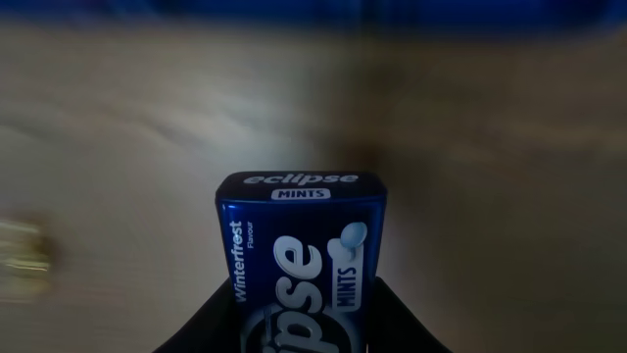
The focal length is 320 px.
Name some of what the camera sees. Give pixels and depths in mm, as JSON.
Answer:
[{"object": "dark blue mint tin", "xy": [298, 260], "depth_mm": 72}, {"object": "blurred gold candy", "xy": [20, 257], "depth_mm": 199}]

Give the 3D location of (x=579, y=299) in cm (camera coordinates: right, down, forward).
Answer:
(15.6, 7.0, 18.6)

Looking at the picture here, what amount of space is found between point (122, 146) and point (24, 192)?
7.1 centimetres

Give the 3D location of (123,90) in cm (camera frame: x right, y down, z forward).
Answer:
(-10.4, -4.9, 17.7)

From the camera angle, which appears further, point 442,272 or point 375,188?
point 442,272

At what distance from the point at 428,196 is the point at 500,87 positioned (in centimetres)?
6.7

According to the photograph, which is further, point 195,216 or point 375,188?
point 195,216

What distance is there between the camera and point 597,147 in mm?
170

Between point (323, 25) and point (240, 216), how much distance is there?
0.129m

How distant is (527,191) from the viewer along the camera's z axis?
0.577 ft

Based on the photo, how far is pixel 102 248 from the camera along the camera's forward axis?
0.641ft

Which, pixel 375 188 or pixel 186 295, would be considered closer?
pixel 375 188

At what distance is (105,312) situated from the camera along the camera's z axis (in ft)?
0.668

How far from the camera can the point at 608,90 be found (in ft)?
0.538

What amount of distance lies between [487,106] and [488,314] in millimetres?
122

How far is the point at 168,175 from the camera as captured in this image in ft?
0.605

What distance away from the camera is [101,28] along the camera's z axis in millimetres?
171

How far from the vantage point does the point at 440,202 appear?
179 mm
